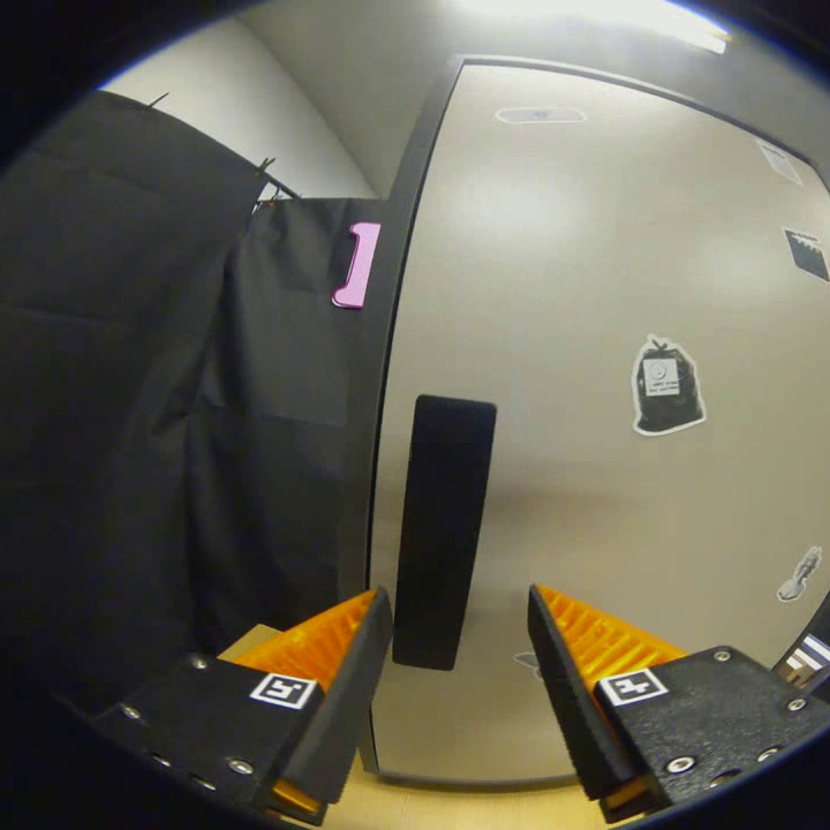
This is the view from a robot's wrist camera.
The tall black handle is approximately 0.031 meters in width.
